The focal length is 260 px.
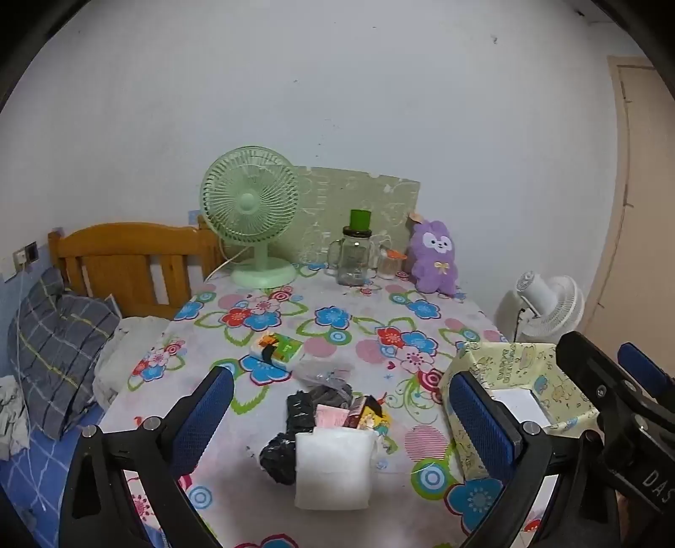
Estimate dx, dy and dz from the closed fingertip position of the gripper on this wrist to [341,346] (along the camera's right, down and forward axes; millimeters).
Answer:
(3, 53, 306)

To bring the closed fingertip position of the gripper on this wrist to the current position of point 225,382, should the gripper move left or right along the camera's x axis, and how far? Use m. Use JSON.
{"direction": "left", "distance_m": 0.050}

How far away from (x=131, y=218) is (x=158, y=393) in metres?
0.700

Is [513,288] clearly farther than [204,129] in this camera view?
Yes

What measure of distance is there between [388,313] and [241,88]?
0.729m

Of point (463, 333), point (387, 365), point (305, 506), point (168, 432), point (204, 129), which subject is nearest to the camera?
point (168, 432)

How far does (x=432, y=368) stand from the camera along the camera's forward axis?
15.85 inches

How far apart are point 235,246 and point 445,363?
2.134ft

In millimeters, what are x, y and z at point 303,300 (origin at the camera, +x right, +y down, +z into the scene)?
(-81, 13, 566)

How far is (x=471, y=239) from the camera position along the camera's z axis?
0.766 meters

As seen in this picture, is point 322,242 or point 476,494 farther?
point 322,242

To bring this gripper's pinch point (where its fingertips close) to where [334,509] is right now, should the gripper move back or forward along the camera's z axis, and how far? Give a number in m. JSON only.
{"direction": "forward", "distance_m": 0.058}

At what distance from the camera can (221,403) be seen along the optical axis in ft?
0.310

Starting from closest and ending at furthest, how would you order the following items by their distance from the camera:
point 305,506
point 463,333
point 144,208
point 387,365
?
point 305,506 < point 387,365 < point 463,333 < point 144,208

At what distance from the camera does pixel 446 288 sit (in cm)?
66.5

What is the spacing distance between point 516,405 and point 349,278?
1.551ft

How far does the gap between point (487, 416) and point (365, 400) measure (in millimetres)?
218

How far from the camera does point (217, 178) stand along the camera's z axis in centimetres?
44.0

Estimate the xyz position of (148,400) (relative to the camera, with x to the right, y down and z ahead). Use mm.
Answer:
(-265, 146, 265)

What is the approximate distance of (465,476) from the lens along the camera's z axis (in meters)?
0.219

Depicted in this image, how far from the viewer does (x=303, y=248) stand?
2.473ft

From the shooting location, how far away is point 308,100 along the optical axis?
0.557 meters

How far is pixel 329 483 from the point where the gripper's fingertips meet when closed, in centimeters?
15.0

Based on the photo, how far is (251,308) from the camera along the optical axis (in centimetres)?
51.2

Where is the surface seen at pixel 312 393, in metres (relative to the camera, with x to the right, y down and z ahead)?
(-0.034, 0.121, 0.302)

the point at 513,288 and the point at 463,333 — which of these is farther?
the point at 513,288

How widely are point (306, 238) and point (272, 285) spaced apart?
0.667 ft
